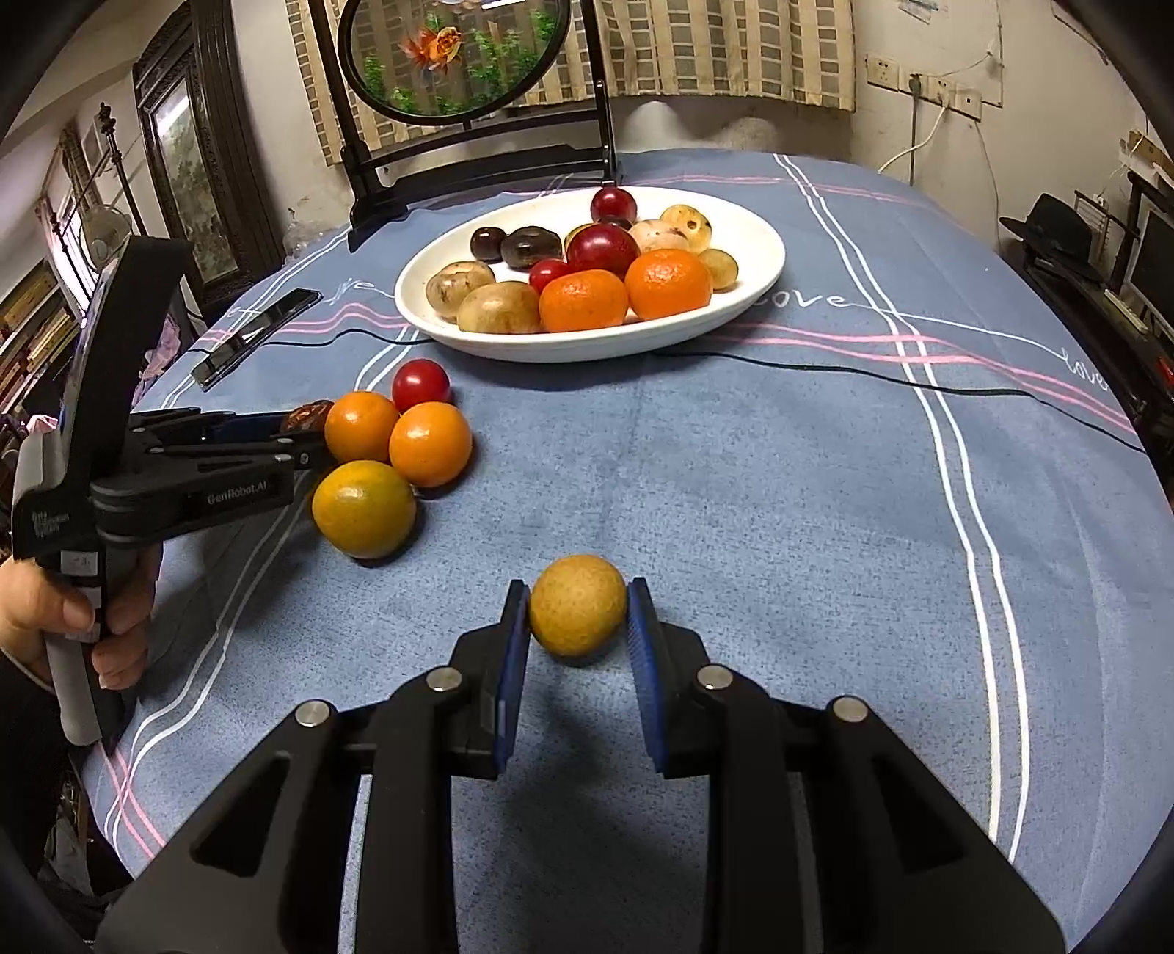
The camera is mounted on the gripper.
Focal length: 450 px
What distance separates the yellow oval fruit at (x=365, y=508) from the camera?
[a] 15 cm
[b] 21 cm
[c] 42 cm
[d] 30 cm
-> [a] 15 cm
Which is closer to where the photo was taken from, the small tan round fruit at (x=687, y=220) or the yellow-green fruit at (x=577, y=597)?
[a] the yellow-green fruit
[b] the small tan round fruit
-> [a] the yellow-green fruit
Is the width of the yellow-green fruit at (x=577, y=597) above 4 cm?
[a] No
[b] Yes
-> [a] No
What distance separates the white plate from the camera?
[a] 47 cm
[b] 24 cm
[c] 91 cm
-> [b] 24 cm
